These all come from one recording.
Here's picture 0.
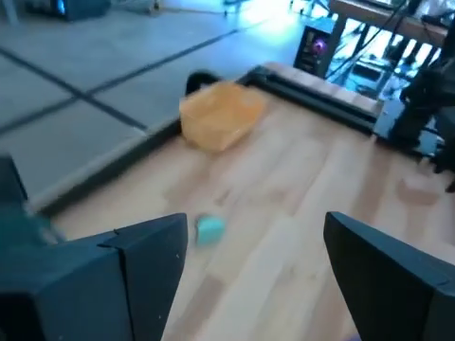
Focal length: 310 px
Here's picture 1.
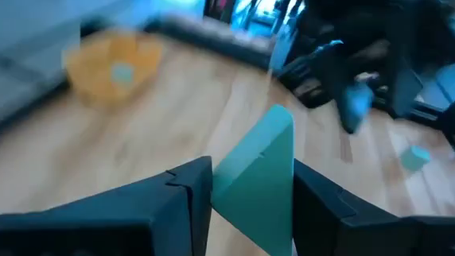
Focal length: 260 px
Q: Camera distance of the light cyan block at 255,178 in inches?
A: 3.5 in.
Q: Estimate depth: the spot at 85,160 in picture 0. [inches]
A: 63.5 in.
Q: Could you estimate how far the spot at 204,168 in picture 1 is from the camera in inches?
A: 3.6 in.
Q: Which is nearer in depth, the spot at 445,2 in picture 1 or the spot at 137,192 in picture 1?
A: The spot at 137,192 in picture 1.
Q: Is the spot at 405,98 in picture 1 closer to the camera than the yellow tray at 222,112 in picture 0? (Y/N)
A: Y.
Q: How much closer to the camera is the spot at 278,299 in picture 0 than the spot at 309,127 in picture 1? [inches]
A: 5.4 in.
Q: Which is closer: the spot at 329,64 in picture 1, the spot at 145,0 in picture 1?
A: The spot at 329,64 in picture 1.
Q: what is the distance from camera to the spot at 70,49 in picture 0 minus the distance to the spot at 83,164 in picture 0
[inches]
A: 37.5 in.
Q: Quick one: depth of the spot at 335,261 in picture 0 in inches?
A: 3.8 in.
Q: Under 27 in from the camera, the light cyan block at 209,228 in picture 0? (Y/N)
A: Y.
